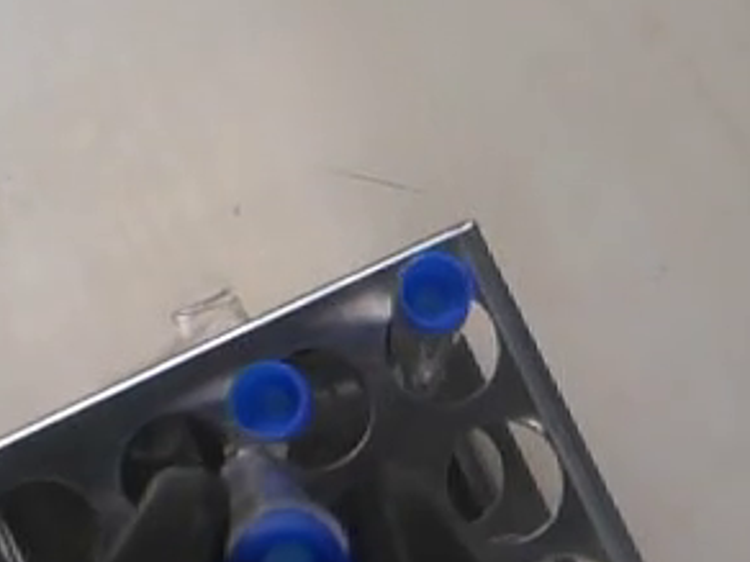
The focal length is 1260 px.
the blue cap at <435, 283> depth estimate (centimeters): 19.4
